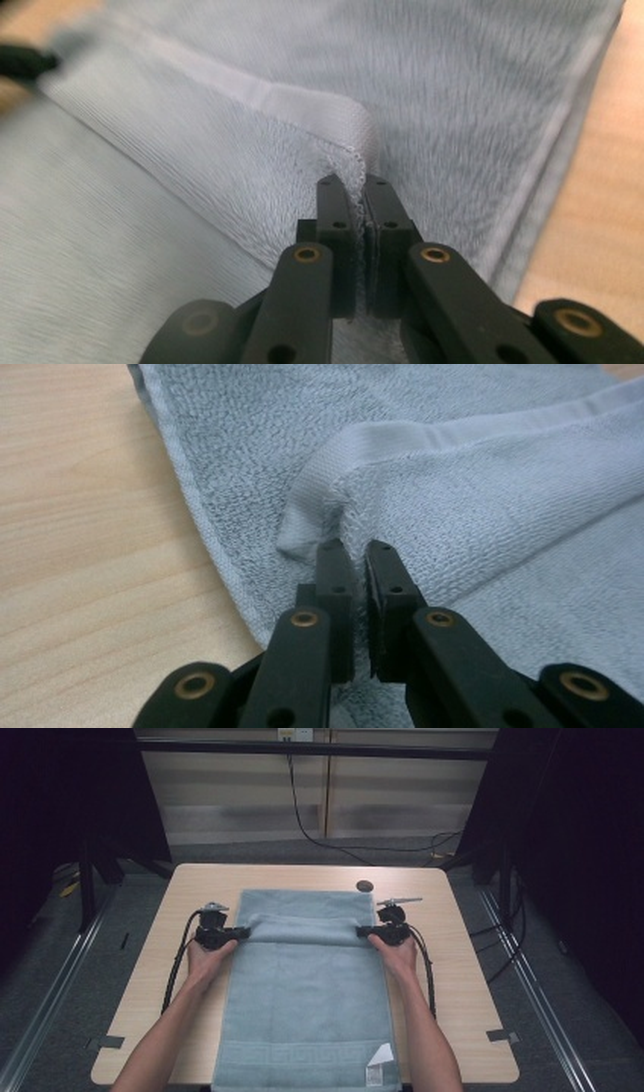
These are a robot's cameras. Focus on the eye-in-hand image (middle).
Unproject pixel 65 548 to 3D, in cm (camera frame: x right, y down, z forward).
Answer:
(-8.4, 0.1, 10.7)

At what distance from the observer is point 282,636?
0.066 meters

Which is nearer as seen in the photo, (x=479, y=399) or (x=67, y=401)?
(x=67, y=401)

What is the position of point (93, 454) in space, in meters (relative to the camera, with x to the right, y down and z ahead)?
(-0.090, -0.036, 0.129)

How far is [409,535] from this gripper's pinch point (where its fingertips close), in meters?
0.025

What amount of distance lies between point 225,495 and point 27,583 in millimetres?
64

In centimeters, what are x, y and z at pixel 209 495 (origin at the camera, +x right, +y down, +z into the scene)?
(-3.7, -1.7, 10.6)

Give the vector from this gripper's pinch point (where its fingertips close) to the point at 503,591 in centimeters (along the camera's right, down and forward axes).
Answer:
(5.8, 1.0, 1.0)

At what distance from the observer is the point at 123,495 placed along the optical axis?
0.122 metres

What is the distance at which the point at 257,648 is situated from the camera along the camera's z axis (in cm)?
8.8

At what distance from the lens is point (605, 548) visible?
16.7 centimetres

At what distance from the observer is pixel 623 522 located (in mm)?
181

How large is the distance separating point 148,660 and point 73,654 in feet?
0.064

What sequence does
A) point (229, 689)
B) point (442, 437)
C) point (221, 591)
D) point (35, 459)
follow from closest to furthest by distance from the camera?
1. point (229, 689)
2. point (221, 591)
3. point (35, 459)
4. point (442, 437)

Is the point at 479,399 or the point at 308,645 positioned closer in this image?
the point at 308,645

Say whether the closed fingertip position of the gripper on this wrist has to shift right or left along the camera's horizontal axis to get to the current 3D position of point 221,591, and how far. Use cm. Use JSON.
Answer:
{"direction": "left", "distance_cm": 3.8}

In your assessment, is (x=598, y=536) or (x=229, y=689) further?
(x=598, y=536)

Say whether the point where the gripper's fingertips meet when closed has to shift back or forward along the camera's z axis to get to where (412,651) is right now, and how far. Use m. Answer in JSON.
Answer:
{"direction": "back", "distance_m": 0.041}

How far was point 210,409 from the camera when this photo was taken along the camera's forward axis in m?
0.128

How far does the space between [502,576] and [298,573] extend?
0.083 metres

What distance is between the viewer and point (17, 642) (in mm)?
90

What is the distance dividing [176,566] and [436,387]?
18.0 cm

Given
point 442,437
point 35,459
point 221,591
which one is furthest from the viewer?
point 442,437

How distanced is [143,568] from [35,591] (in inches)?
1.16

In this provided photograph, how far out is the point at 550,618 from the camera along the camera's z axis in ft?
0.402

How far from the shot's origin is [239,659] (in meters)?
0.096

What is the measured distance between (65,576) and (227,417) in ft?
0.259
